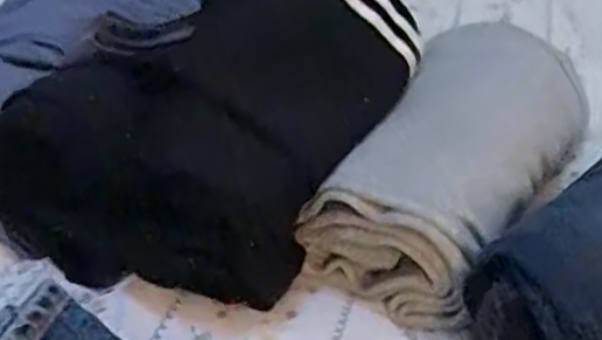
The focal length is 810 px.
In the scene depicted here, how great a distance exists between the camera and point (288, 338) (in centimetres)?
46.5

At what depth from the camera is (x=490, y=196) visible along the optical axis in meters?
0.479

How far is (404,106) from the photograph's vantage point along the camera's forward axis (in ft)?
1.793

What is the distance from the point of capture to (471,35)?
62.3 centimetres

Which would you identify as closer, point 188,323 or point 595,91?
point 188,323

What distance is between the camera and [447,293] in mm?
465

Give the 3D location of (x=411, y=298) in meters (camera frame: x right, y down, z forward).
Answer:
(0.065, 0.076, 0.482)

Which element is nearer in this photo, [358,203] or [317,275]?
[358,203]

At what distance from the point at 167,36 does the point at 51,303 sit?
0.876 ft

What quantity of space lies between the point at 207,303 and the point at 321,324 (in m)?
0.072

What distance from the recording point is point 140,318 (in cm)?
47.9

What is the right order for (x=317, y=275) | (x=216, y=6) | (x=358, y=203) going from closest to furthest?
(x=358, y=203), (x=317, y=275), (x=216, y=6)

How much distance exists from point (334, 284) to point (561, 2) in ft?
1.615

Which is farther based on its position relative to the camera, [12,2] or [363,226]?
[12,2]

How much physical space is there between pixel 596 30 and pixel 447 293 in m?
0.447

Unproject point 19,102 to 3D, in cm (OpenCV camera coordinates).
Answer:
(-17.7, -4.2, 50.4)

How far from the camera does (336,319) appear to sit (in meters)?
0.477

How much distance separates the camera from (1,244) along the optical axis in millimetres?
523

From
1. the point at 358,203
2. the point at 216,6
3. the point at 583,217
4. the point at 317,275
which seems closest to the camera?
the point at 583,217

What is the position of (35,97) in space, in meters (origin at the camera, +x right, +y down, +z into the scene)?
(-0.166, -0.045, 0.504)

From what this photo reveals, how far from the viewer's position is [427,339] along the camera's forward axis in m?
0.472

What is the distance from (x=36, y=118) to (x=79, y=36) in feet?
0.260
